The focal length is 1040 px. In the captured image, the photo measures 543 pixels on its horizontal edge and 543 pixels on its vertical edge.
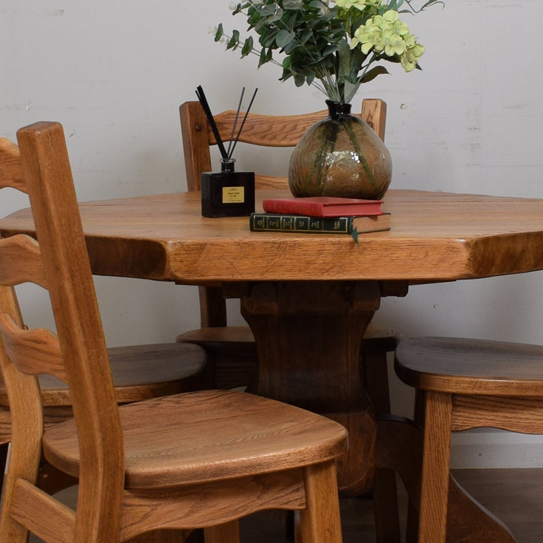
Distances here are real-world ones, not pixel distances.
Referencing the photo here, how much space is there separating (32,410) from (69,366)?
30 centimetres

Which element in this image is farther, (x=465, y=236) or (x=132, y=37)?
(x=132, y=37)

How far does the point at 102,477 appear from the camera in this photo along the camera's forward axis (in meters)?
1.42

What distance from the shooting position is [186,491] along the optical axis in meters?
1.48

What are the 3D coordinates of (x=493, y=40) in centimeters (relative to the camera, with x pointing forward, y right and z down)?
(287, 61, -63)

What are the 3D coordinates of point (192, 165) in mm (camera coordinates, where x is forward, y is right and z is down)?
(2760, -207, -278)

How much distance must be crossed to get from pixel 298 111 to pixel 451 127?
0.43 metres

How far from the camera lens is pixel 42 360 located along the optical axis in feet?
4.88

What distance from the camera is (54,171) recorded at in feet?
4.39

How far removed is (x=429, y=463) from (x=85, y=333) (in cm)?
88

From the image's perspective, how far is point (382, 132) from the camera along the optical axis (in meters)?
2.79

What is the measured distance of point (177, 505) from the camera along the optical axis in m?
1.48

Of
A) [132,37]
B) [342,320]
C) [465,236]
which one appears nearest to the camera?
[465,236]

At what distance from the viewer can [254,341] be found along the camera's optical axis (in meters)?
2.43

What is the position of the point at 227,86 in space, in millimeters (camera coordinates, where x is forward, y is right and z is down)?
(2932, -122, -514)

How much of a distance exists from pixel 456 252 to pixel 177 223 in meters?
0.54

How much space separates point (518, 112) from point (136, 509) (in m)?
1.85

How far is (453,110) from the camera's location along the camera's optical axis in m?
2.90

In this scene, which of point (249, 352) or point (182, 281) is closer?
point (182, 281)

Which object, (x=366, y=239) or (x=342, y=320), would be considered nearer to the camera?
(x=366, y=239)

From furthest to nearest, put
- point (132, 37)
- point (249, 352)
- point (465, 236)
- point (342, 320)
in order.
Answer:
point (132, 37) > point (249, 352) > point (342, 320) > point (465, 236)

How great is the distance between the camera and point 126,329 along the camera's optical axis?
3016 mm

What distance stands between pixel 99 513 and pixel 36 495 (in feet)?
0.74
